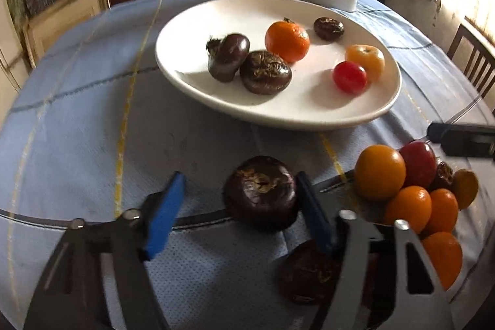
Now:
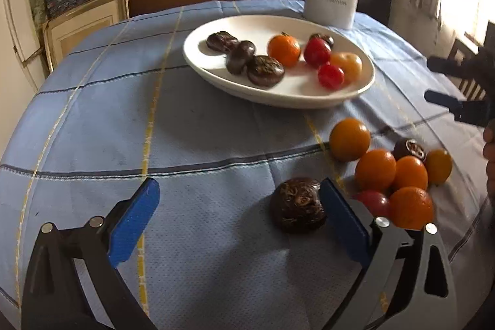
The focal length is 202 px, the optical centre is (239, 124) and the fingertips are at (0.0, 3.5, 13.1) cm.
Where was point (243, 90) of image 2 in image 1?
[235, 109]
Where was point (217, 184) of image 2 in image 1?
[211, 246]
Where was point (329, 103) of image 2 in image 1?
[357, 124]
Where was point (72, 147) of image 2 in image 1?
[41, 185]
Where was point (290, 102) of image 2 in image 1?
[303, 124]
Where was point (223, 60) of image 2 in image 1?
[207, 59]
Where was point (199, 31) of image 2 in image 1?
[176, 20]
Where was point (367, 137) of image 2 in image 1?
[401, 170]
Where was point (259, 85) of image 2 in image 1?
[258, 95]
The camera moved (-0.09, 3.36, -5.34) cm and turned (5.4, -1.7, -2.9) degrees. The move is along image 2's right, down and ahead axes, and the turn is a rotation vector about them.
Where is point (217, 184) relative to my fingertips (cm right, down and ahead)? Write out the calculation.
Match in image 1: (211, 246)
Lens distortion: too large to triangulate
Depth by eye ~ 14.8 cm
Right of the camera = (x - centre x) * depth / focal length = (217 - 239) * 14.8 / 202 = -1.6 cm
Down from the camera = (y - centre y) * depth / focal length = (184 - 124) * 14.8 / 202 = 4.4 cm
Offset = (right, down, depth) - fingertips = (-1.6, 4.4, 14.8) - (0.0, 3.5, 13.1) = (-1.6, 0.9, 1.7) cm
Would closing now pinch that exact spot? maybe
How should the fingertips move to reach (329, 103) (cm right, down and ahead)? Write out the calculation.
Match in image 1: (357, 124)
Lens distortion: large, but it mostly cancels out here
With the camera's turn undone = (357, 124) rotated by (-5.4, 1.7, 2.9) degrees = (365, 150)
Disparity in y = 150 - 103 = 47 px
Pixels from centre = 150 - 124 = 26 px
Depth = (focal length * move down - pixels from centre * move ahead) / disparity = (202 * 3.36 - 26 * (-5.34)) / 47 = (678.72 - (-138.84)) / 47 = 817.56 / 47 = 17.4 cm
Right of the camera ~ 8.5 cm
Down from the camera ~ -2.0 cm
Offset = (right, down, depth) - fingertips = (8.5, -2.0, 17.4) - (0.0, 3.5, 13.1) = (8.5, -5.5, 4.3) cm
Would closing now pinch that exact spot? no
